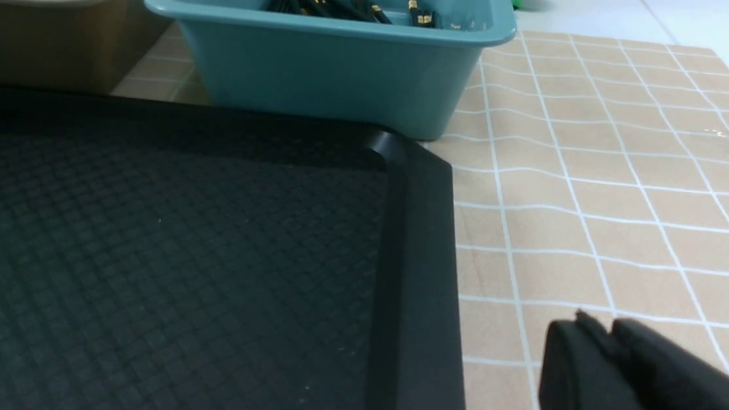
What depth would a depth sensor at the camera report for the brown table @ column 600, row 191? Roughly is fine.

393 millimetres.

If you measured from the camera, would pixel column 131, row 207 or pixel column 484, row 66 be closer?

Pixel column 131, row 207.

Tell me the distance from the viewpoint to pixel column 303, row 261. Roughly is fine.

320 millimetres.

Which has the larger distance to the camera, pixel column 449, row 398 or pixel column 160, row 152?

Pixel column 160, row 152.

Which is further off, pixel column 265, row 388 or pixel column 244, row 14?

Pixel column 244, row 14.

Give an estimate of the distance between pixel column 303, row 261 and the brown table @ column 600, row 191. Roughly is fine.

209 millimetres.

